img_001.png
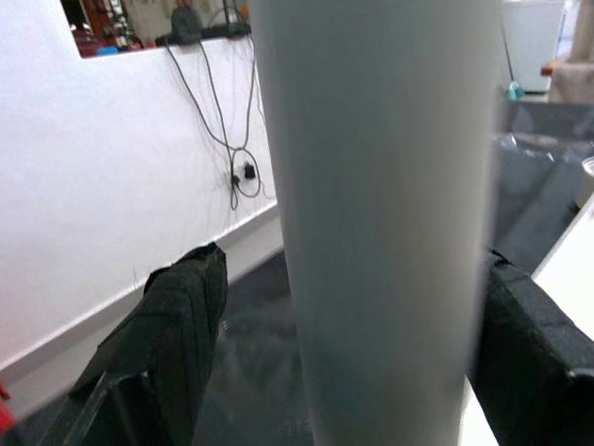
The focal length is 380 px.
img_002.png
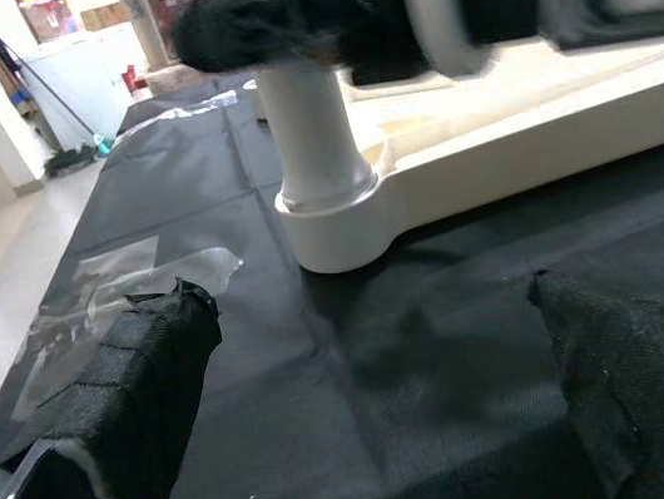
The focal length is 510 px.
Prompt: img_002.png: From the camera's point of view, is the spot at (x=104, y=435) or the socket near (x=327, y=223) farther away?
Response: The socket near (x=327, y=223).

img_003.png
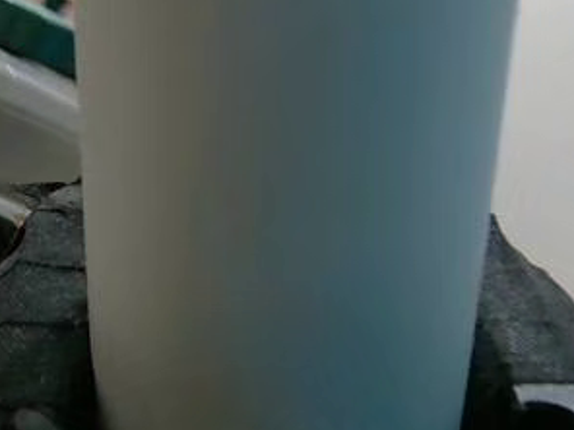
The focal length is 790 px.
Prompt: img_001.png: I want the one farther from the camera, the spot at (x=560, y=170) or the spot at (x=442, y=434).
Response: The spot at (x=560, y=170).

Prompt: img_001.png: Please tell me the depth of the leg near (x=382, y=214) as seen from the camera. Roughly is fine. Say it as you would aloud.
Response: Two inches.

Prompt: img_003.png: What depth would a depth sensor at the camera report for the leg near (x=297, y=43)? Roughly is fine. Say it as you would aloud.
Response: Two inches.

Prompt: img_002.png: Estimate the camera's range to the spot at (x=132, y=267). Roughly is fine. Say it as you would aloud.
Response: Fourteen inches.

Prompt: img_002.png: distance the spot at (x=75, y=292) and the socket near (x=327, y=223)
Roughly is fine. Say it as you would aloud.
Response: Eight inches.

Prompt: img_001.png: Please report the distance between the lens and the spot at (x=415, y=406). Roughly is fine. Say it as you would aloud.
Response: Three inches.

